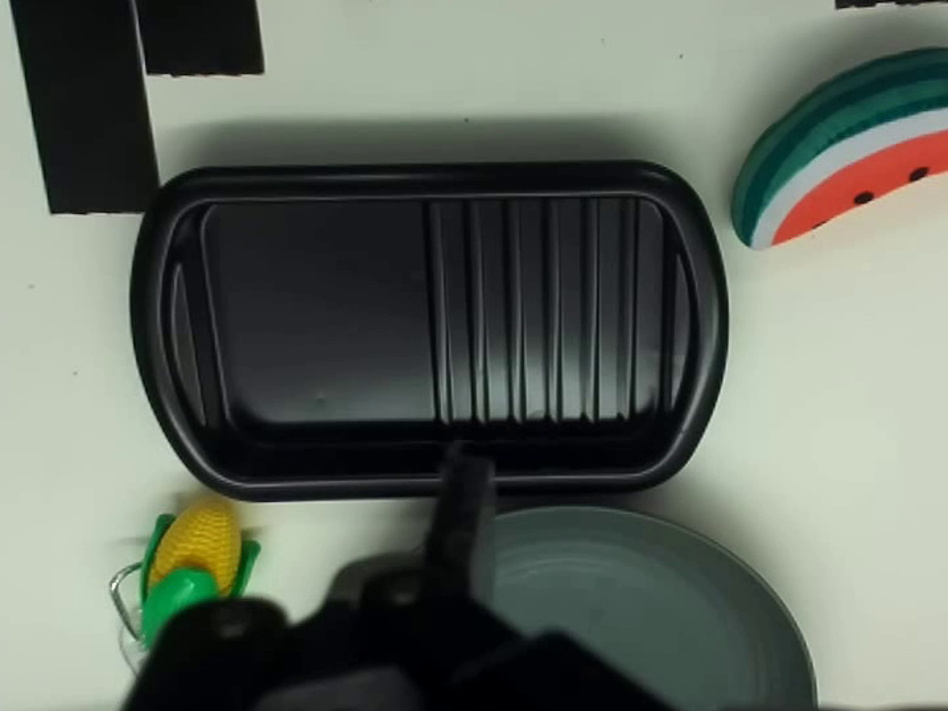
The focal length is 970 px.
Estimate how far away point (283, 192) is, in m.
0.407
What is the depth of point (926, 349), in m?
0.460
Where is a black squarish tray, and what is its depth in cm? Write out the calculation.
Pixel: (425, 327)
Edges: (132, 337), (728, 326)
Size in the image = √((728 − 132)² + (337 − 326)²) = 596 px
Physical size ≈ 25.8 cm
Distance from the camera = focal length × physical size ÷ size in the image = 970 × 25.8 ÷ 596 = 42.0 cm
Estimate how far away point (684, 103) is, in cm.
41.5
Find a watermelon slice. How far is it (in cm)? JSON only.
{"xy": [895, 149], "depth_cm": 38.5}
